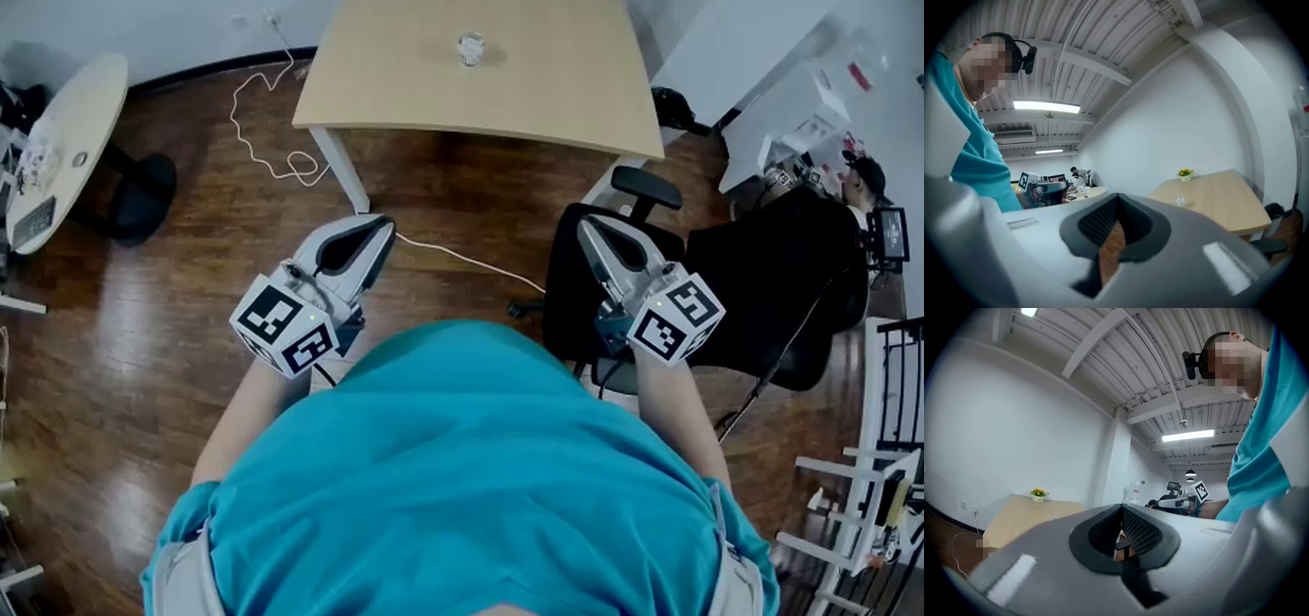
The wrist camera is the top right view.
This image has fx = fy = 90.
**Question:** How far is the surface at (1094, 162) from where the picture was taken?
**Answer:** Approximately 3256 mm.

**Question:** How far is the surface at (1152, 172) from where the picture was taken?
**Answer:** Approximately 1522 mm.

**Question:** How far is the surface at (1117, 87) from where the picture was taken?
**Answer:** Approximately 1800 mm.

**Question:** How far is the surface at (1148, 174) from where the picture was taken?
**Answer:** Approximately 1598 mm.

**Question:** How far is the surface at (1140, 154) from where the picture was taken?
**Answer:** Approximately 1695 mm.

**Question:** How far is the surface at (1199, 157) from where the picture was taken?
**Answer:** Approximately 938 mm.

